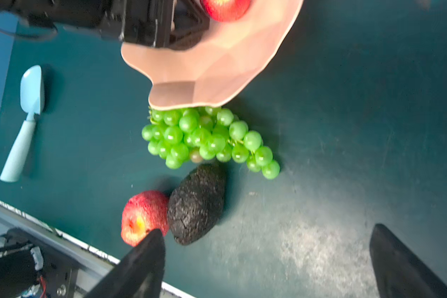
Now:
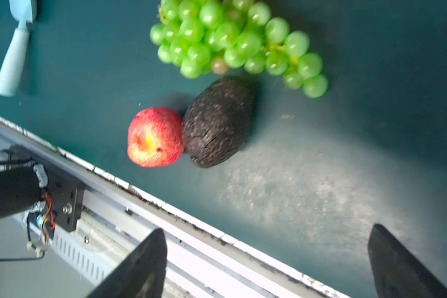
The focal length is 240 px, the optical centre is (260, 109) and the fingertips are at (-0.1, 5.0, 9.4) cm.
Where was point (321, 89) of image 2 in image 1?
[275, 172]
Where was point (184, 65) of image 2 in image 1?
[168, 159]
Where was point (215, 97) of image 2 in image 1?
[192, 186]
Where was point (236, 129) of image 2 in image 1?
[210, 210]
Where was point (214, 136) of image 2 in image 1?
[192, 218]
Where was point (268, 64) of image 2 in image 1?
[233, 155]
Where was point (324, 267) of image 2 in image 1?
out of view
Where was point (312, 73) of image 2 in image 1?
[266, 161]
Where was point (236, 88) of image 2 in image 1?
[209, 175]
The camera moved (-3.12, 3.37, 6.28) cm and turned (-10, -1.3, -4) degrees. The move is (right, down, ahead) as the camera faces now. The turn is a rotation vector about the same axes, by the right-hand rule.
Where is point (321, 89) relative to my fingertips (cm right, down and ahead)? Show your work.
Same point in image 1: (275, 172)
Lens distortion: small
Without the rotation = (275, 172) rotated by (10, 1.3, 4) degrees = (277, 130)
Disparity in x = 277 - 321 = -44 px
Pixels from centre = 277 - 260 = 17 px
Depth = (focal length * move right - pixels from centre * move ahead) / disparity = (240 * (-3.12) - 17 * 6.28) / (-44) = (-748.8 - 106.76) / (-44) = -855.56 / (-44) = 19.4 cm
Right of the camera = (x - centre x) * depth / focal length = (321 - 260) * 19.4 / 240 = 4.9 cm
Down from the camera = (y - centre y) * depth / focal length = (89 - 109) * 19.4 / 240 = -1.6 cm
From the fingertips = (right, down, depth) - fingertips = (4.9, -1.6, 19.4) - (-0.1, 5.0, 9.4) = (5.0, -6.6, 10.0) cm
Would closing now pinch that exact spot? no
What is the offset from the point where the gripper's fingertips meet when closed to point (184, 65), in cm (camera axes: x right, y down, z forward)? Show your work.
Same point in image 1: (168, 159)
Lens distortion: small, but non-square pixels can throw off triangulation
Depth ~ 20.3 cm
Right of the camera ~ -6.5 cm
Down from the camera ~ -3.5 cm
From the fingertips = (right, down, depth) - fingertips = (-6.5, -3.5, 20.3) - (-0.1, 5.0, 9.4) = (-6.4, -8.5, 10.9) cm
Would closing now pinch that exact spot? no
